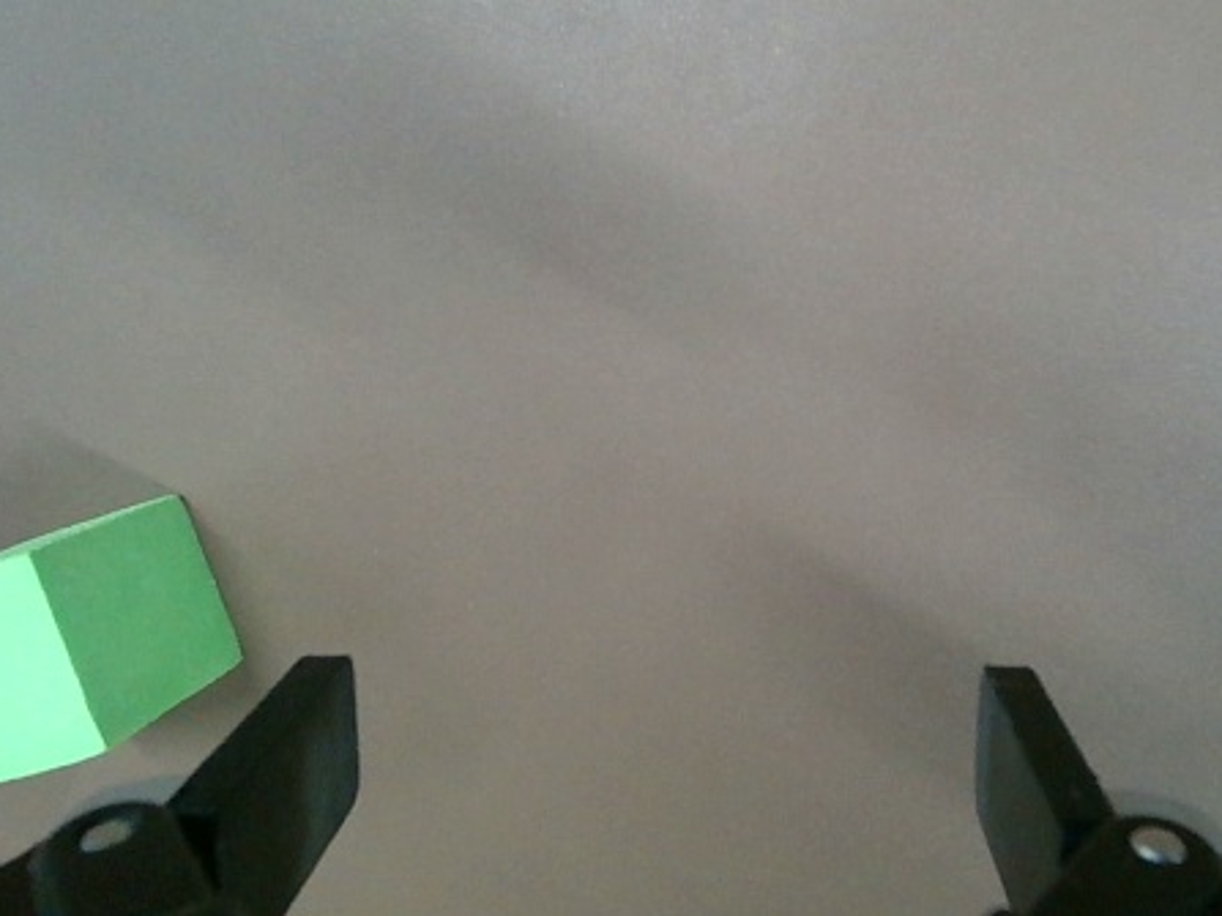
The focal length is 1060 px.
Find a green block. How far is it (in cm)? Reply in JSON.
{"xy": [36, 654], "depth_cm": 28.6}
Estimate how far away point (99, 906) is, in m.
0.093
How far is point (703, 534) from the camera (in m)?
0.313
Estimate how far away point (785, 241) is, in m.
0.296
